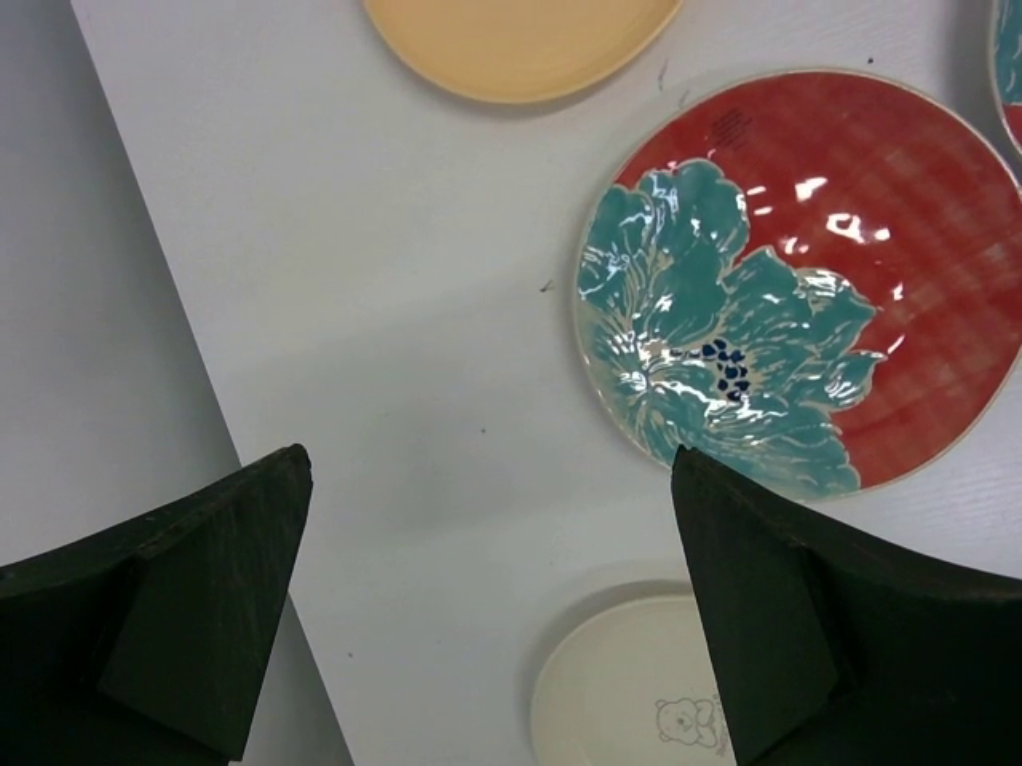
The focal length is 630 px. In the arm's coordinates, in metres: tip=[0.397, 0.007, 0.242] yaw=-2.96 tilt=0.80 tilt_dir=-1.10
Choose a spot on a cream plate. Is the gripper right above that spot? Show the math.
Cream plate: pixel (626, 690)
Where the gripper would land: (611, 374)
Offset right in the picture ≈ 0.006 m
Offset up in the picture ≈ -0.212 m
Picture right, in the arm's axes = (cos(yaw), sin(yaw)) = (cos(-2.96), sin(-2.96)) = (-0.984, -0.181)
Picture up, in the arm's axes = (-sin(yaw), cos(yaw)) = (0.181, -0.984)
Move = offset right · picture right + offset up · picture up = 0.006 · (-0.984, -0.181) + (-0.212) · (0.181, -0.984) = (-0.044, 0.208) m
Goal = tip + move = (0.397, 0.007) + (-0.044, 0.208) = (0.353, 0.215) m
Distance to move = √((-0.044)² + 0.208²) = 0.213 m
Lined up (within 0.02 m)? 0.213 ≥ 0.02, so no
